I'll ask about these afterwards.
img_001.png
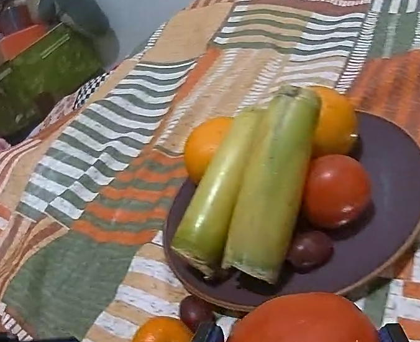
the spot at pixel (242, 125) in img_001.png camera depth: 10 inches
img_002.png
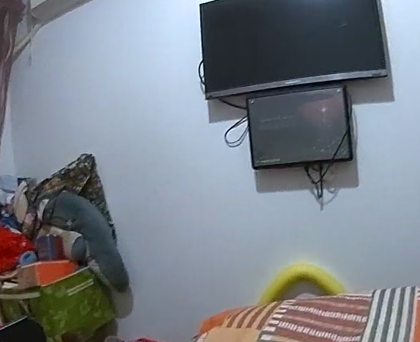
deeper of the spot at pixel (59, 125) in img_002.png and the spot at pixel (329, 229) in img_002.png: The spot at pixel (59, 125) in img_002.png
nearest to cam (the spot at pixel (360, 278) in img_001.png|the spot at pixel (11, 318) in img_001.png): The spot at pixel (360, 278) in img_001.png
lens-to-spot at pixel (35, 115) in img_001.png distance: 58 inches
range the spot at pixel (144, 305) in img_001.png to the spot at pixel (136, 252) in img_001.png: 2 inches
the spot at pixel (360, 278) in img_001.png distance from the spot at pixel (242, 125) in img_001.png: 5 inches
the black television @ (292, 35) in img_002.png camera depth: 56 inches
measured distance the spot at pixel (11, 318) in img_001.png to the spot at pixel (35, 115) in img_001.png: 54 inches
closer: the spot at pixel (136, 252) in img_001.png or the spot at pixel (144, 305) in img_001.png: The spot at pixel (144, 305) in img_001.png
